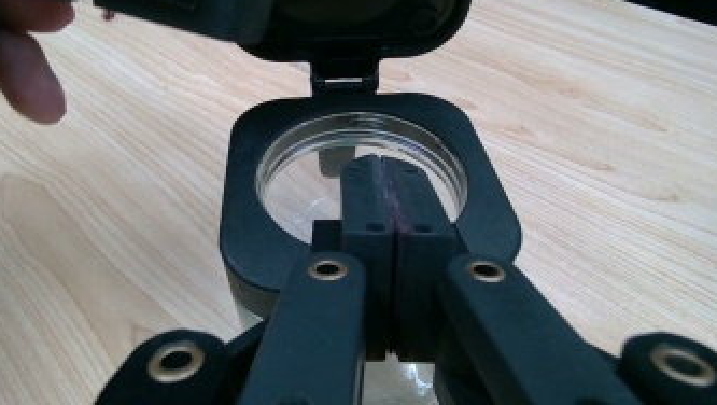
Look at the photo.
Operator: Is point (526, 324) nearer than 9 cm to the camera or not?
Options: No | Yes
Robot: Yes
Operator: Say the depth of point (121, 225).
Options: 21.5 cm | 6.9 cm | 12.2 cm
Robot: 21.5 cm
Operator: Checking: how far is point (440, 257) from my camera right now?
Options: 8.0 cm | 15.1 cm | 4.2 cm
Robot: 8.0 cm
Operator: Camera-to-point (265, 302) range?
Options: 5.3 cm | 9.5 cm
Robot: 9.5 cm
